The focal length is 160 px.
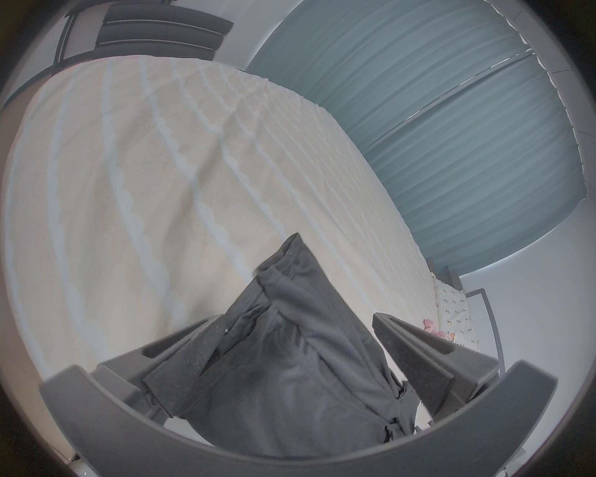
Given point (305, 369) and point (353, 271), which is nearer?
point (305, 369)

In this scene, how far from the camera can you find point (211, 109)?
227 mm

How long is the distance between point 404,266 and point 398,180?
1.026 meters

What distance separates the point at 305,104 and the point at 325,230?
0.755 meters

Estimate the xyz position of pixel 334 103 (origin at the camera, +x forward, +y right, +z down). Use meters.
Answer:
(1.178, 0.337, -1.229)

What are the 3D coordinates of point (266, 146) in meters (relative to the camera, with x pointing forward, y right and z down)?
(0.284, -0.060, -0.178)

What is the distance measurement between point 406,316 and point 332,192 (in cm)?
44.4

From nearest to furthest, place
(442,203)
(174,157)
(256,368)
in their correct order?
(256,368)
(174,157)
(442,203)

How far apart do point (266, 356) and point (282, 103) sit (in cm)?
68.4

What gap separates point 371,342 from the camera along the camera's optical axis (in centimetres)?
24.5

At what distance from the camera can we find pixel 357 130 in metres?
1.213

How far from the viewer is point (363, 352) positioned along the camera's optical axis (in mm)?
219

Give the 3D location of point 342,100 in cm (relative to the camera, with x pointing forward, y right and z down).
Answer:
(113.7, 40.1, -123.3)

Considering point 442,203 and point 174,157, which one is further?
point 442,203

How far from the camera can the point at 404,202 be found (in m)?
1.311

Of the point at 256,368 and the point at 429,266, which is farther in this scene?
the point at 429,266

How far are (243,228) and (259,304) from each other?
0.088 m

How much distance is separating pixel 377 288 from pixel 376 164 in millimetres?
1323

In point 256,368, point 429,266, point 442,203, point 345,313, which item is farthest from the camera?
point 429,266

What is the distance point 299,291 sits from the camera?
193 millimetres

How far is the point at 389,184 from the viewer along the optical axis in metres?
1.308

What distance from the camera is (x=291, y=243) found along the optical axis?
21.6cm

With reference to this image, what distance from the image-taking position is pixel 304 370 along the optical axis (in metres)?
0.151
